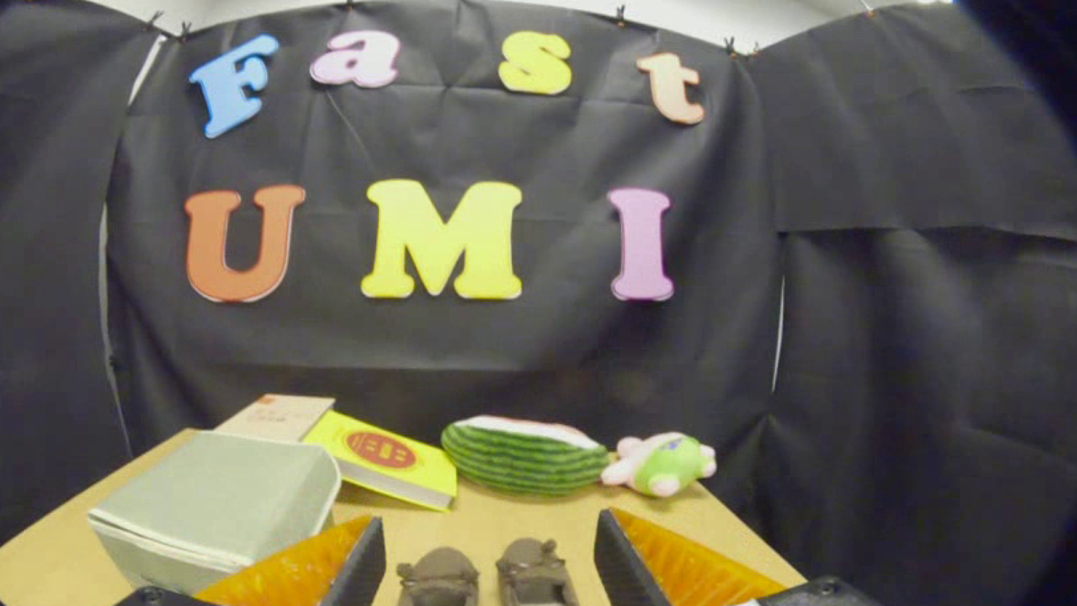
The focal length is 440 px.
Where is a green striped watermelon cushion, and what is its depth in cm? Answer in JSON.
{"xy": [521, 455], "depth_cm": 71.5}
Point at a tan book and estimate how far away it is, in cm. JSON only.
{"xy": [275, 415], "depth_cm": 77.0}
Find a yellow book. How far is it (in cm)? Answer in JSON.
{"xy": [384, 459], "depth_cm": 71.8}
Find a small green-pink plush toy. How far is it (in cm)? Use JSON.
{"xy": [664, 463], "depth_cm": 68.0}
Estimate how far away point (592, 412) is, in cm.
104.2
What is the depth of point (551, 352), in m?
1.004
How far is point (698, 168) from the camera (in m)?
0.908
